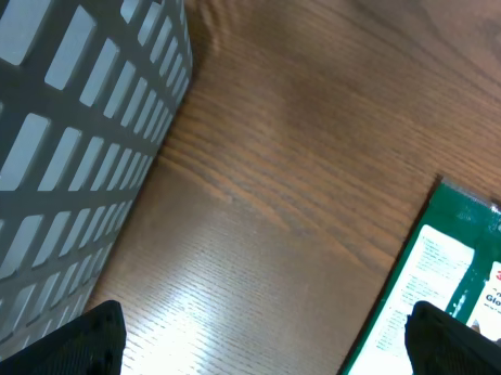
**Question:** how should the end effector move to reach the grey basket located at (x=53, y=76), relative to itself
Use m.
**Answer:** Left 0.066 m, up 0.058 m, forward 0.044 m

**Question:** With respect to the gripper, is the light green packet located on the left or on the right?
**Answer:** Right

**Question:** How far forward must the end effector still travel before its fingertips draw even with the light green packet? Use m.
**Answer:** 0.184 m

